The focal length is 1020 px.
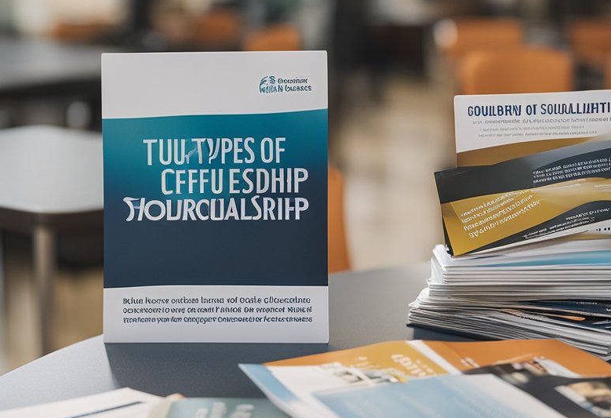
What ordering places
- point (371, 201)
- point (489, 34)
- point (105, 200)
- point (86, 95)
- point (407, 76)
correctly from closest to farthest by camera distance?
point (105, 200) → point (86, 95) → point (371, 201) → point (489, 34) → point (407, 76)

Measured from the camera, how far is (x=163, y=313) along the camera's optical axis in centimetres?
129

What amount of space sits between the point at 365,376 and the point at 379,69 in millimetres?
12753

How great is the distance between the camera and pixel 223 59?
127 cm

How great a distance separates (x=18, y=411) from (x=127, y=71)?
0.44 metres

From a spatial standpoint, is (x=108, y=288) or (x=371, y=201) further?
(x=371, y=201)

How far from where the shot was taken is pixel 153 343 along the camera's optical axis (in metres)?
1.29

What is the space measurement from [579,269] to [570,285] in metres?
0.02

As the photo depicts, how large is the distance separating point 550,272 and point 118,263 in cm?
55

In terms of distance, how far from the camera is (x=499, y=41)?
7.29m

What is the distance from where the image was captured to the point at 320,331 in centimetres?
129

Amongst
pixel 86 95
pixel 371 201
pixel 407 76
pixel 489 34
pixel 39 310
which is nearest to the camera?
pixel 39 310

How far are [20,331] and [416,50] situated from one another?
1037cm

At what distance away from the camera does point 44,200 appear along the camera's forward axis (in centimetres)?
221

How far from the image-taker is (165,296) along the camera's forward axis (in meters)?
1.29

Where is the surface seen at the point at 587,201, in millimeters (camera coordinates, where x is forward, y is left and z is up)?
(1328, -366, 10)

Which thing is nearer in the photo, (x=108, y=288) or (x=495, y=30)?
(x=108, y=288)

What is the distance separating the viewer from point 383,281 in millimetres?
1594

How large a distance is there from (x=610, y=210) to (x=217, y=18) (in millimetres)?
8472

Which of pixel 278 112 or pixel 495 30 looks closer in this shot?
pixel 278 112

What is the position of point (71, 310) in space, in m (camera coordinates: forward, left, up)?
(3.96, 0.91, -0.39)

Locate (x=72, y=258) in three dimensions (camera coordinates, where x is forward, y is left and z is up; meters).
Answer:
(4.51, 1.03, -0.22)

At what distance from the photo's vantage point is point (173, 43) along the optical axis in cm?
747
